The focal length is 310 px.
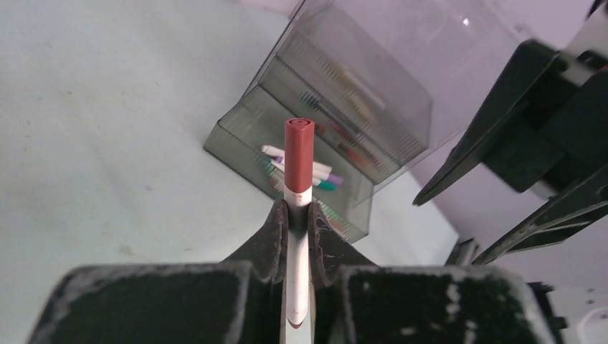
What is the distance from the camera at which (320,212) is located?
0.415 feet

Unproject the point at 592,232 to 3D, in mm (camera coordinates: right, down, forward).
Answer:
(554, 115, 590)

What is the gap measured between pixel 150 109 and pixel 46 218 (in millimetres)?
172

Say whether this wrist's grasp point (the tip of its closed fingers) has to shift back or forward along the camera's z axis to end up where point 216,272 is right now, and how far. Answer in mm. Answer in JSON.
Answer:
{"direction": "back", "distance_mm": 115}

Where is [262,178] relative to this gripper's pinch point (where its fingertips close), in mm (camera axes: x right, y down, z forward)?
(-55, -11, 248)

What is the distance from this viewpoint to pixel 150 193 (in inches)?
12.52

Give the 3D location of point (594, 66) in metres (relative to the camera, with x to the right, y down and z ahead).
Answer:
(0.172, -0.064, 0.182)

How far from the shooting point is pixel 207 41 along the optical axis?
1.751 feet

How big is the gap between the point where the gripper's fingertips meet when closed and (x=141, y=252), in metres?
0.206

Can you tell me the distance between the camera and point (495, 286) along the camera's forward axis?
0.033 meters

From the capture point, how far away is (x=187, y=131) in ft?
1.294

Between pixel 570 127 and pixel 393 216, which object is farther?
pixel 393 216

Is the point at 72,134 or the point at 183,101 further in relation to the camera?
the point at 183,101

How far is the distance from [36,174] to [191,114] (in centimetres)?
18.7

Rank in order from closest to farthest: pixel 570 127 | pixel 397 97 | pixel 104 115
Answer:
1. pixel 570 127
2. pixel 104 115
3. pixel 397 97

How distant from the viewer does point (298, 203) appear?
0.436ft

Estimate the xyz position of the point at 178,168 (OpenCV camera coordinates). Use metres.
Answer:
(-0.146, -0.005, 0.355)

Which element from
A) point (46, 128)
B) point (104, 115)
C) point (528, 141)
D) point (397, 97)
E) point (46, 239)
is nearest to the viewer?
point (528, 141)

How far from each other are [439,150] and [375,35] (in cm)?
33.9

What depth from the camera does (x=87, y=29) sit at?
1.281ft

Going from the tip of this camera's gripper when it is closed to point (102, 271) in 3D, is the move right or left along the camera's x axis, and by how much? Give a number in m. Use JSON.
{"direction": "left", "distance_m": 0.022}

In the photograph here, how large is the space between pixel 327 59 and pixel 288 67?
5.5 cm

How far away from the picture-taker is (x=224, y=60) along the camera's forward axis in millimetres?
532

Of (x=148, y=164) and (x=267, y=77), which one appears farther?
(x=267, y=77)

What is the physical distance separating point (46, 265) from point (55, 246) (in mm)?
15

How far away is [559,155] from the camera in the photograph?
20.3cm
